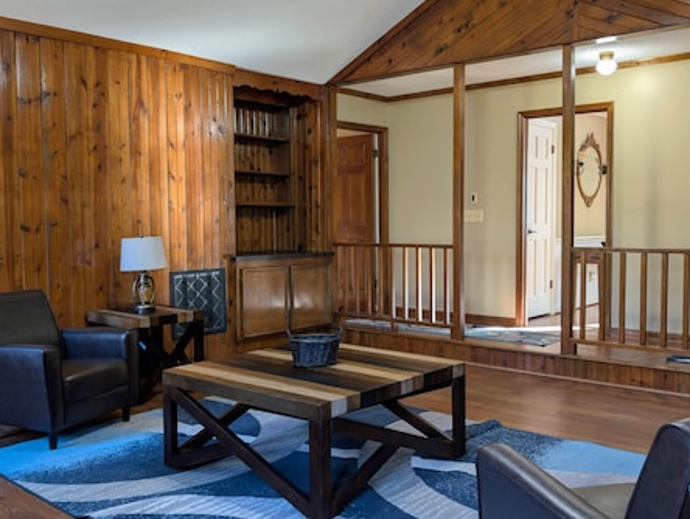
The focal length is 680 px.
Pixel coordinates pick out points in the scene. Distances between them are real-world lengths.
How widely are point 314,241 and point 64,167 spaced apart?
106 inches

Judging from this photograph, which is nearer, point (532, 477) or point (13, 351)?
point (532, 477)

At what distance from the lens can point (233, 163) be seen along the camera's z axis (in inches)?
242

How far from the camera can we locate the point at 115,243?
5.03m

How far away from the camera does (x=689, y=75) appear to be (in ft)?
19.2

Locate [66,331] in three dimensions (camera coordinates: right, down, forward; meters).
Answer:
(-1.72, 0.45, 4.24)

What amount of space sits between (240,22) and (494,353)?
326 centimetres

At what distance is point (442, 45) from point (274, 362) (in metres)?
3.45

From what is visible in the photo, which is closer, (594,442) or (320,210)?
(594,442)

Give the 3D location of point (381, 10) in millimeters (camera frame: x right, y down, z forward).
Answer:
(306, -2086, 5714)

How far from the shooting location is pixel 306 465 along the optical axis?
3305 mm

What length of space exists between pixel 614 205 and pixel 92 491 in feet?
17.0

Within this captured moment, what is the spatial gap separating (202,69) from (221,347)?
234 centimetres

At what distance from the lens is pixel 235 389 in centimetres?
296

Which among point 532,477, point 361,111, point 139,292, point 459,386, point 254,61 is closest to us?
point 532,477

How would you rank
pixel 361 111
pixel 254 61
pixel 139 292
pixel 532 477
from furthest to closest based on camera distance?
pixel 361 111 > pixel 254 61 > pixel 139 292 > pixel 532 477

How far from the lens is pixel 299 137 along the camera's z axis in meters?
6.91

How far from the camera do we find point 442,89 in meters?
7.28

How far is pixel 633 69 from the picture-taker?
614cm

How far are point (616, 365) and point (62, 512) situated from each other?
3679 millimetres

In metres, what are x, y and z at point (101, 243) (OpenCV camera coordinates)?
(-1.76, -0.12, 4.96)

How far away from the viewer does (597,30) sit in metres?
4.79
